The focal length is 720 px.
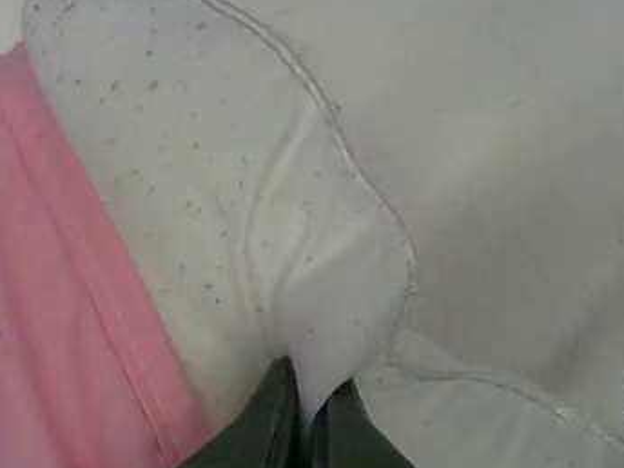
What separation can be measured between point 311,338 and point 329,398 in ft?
0.07

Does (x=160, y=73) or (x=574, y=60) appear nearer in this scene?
(x=160, y=73)

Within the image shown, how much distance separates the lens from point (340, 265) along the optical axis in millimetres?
139

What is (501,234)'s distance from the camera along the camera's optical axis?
0.43 m

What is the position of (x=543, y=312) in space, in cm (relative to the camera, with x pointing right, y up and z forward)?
(13.8, -4.7, 41.9)

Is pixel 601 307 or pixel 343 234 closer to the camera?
pixel 343 234

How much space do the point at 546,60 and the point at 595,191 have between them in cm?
8.9

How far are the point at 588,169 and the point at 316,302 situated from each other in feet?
1.16

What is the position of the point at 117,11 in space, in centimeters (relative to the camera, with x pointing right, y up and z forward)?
(-4.3, 5.0, 16.8)

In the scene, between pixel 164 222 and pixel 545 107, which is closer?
pixel 164 222

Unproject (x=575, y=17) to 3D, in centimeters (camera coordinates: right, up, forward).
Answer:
(17.1, 14.0, 46.8)

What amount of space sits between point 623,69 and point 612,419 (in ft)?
0.73

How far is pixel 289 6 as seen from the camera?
17.86 inches

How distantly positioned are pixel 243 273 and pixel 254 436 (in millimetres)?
53

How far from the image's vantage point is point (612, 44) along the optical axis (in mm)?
465

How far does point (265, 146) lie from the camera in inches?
5.92

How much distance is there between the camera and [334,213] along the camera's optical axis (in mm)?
142

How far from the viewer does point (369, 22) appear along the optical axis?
0.46 m

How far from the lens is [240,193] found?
151mm

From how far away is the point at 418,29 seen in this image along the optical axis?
1.498 ft
